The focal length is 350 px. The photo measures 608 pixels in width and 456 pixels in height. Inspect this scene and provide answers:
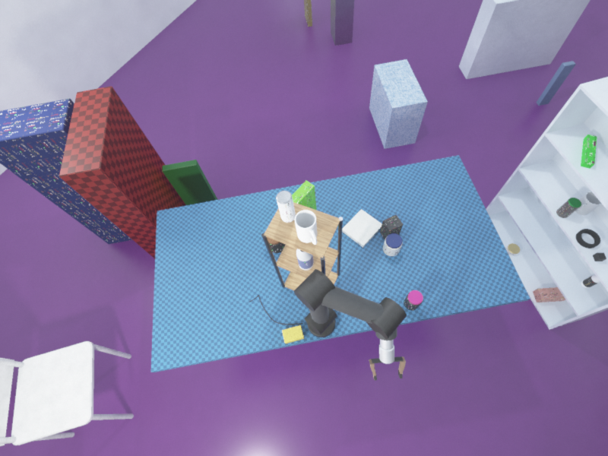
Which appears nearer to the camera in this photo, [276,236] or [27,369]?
[276,236]

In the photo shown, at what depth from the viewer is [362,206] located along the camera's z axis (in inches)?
75.66

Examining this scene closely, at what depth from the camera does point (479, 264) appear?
67.52 inches

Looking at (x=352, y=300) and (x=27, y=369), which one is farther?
(x=27, y=369)

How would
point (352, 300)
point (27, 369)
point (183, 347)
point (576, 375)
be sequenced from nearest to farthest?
point (352, 300)
point (183, 347)
point (27, 369)
point (576, 375)

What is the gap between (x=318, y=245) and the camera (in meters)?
1.197

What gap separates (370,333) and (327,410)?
0.562 m

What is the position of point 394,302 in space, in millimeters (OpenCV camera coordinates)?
(323, 266, 1239)

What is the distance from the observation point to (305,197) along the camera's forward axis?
5.413 ft

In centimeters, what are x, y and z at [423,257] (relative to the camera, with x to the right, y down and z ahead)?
(60.8, 14.9, 175.5)

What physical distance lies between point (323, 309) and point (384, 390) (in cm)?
120.7

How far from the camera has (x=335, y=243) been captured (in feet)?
5.994

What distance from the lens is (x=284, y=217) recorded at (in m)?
1.217

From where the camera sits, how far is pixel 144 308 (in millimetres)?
2565

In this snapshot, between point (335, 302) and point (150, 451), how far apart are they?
1.798m

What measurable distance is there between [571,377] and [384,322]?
1.774m

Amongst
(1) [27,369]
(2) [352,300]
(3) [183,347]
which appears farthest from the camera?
(1) [27,369]

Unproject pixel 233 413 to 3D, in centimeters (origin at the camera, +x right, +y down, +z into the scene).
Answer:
(-44.6, 117.9, 219.3)

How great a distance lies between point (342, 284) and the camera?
171.9 centimetres

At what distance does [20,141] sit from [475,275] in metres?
2.428

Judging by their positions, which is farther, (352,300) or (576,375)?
(576,375)

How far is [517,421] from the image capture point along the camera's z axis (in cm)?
206.3

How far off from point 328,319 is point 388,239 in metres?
0.506
